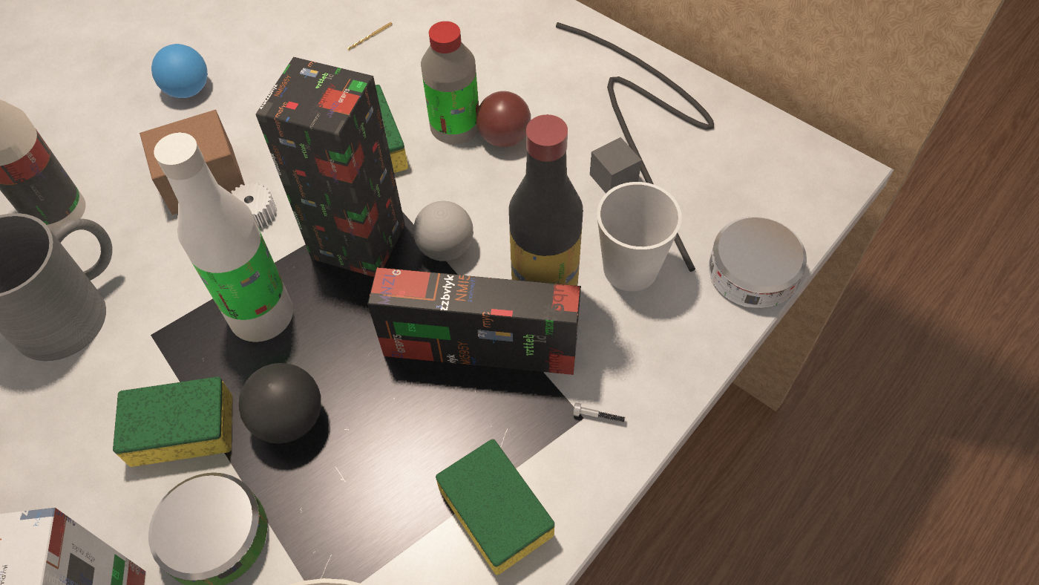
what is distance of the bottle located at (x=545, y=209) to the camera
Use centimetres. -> 68.2cm
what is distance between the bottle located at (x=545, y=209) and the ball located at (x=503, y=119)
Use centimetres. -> 23.5cm
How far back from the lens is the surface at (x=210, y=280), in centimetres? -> 72.7cm
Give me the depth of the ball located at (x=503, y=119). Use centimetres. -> 88.6cm
